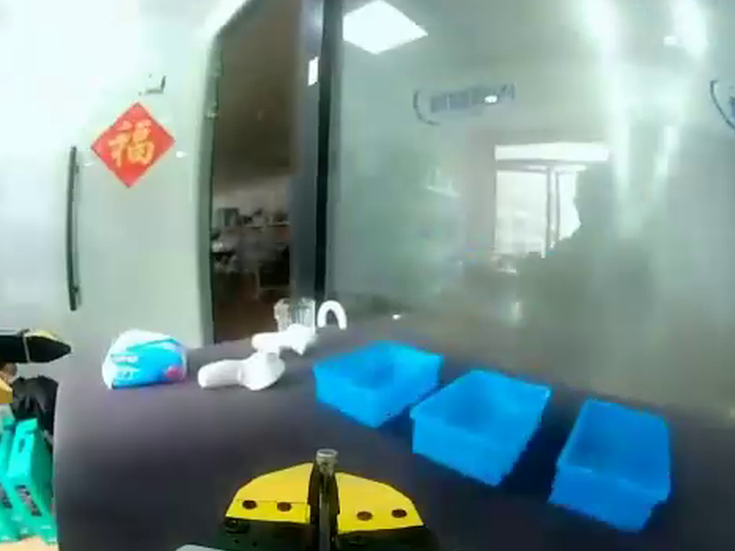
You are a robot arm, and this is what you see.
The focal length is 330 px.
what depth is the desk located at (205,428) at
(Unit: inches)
13.1 in
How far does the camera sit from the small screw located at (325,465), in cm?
10.6 cm
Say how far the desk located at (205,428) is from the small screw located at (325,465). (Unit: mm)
310 mm
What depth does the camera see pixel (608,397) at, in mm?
437 mm
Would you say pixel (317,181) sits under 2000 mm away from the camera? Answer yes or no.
yes
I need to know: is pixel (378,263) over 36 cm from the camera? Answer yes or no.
yes
